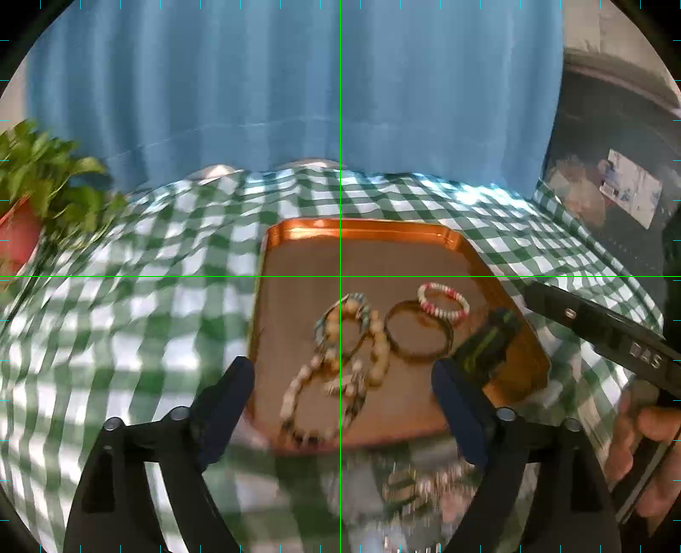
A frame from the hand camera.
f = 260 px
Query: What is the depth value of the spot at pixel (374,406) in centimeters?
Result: Depth: 16.9 centimeters.
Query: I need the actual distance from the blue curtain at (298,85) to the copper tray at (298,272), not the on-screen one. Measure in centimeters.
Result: 36.2 centimeters or so.
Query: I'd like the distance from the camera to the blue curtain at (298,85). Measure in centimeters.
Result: Depth: 36.3 centimeters.
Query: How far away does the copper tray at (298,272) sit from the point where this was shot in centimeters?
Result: Roughly 26.9 centimeters.
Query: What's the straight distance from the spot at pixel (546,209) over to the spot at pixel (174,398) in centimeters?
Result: Around 77.8 centimeters, point to point.
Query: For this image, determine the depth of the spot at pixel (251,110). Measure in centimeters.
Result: Close to 35.2 centimeters.
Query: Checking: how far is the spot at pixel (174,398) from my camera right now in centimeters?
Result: It's 15.0 centimeters away.
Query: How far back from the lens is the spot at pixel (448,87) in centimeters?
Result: Around 33.7 centimeters.
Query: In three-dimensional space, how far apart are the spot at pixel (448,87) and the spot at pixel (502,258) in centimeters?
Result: They're about 31.9 centimeters apart.
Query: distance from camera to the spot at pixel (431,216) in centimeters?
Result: Approximately 38.4 centimeters.
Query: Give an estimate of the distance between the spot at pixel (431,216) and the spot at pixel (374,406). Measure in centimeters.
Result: 31.4 centimeters
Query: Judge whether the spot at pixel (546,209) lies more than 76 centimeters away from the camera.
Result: no
